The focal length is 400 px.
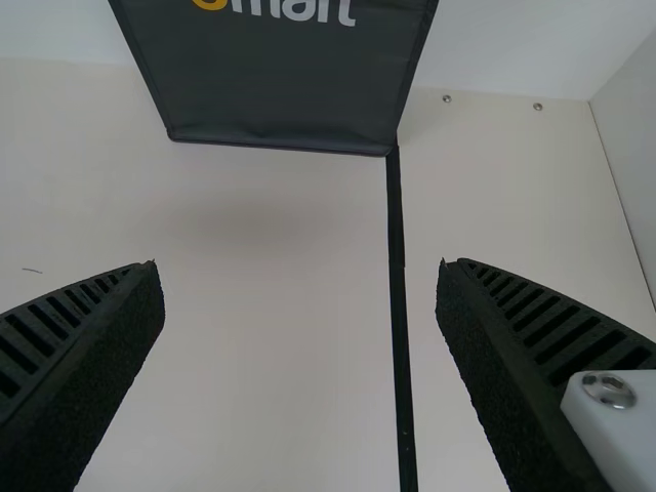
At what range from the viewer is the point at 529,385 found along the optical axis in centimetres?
6.8

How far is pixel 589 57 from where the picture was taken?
0.556 m

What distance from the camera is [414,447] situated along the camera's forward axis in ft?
1.299

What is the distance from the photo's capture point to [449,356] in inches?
17.23

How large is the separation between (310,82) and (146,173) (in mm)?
236

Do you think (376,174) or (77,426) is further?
(376,174)

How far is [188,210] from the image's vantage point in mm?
487

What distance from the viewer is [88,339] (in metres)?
0.079

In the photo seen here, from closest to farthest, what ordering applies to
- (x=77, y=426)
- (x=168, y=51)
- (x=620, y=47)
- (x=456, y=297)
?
(x=77, y=426) → (x=456, y=297) → (x=168, y=51) → (x=620, y=47)

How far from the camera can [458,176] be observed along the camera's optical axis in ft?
1.771

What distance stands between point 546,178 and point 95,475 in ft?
2.051

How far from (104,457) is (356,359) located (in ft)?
0.843

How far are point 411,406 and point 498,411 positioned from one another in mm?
365

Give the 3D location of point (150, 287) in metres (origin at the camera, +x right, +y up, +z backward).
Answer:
(-0.047, -0.011, -0.107)

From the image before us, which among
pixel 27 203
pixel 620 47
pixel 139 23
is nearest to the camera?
pixel 139 23

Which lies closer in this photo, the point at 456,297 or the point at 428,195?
the point at 456,297

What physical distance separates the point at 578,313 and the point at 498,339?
0.019 metres

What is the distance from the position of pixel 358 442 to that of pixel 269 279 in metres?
0.194

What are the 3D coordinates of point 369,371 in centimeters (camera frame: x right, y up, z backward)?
(4.3, -13.3, -42.4)

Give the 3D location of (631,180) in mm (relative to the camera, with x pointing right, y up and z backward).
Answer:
(408, 87, -535)

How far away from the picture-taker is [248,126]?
0.504 meters

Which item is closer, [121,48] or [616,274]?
[616,274]

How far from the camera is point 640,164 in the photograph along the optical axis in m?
0.524
